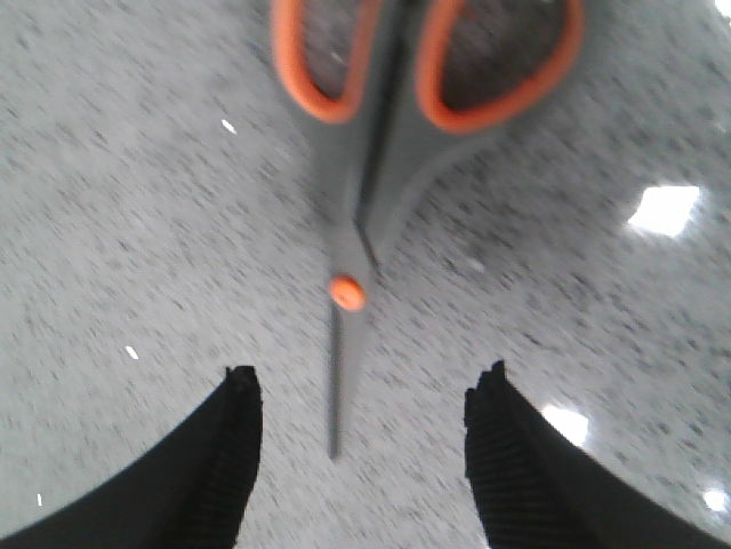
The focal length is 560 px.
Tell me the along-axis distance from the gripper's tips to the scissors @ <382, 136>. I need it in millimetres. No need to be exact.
64 mm
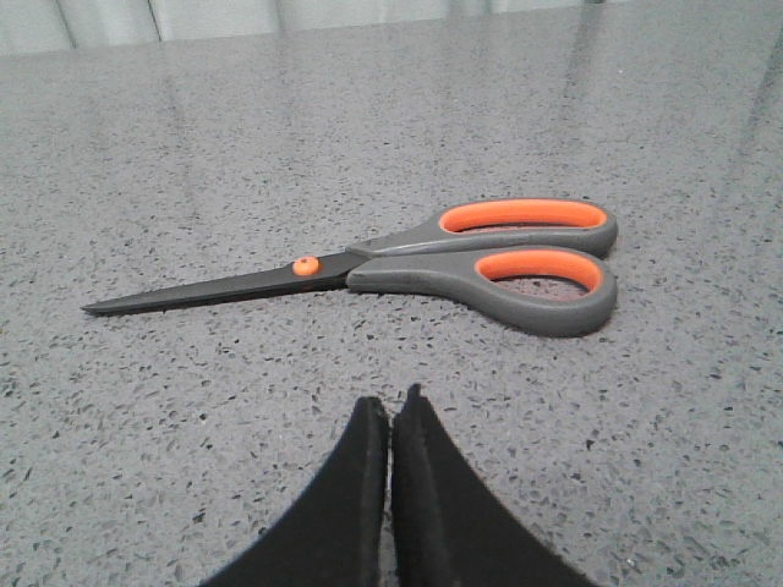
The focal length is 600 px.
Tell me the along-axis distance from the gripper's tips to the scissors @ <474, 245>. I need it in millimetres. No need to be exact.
121 mm
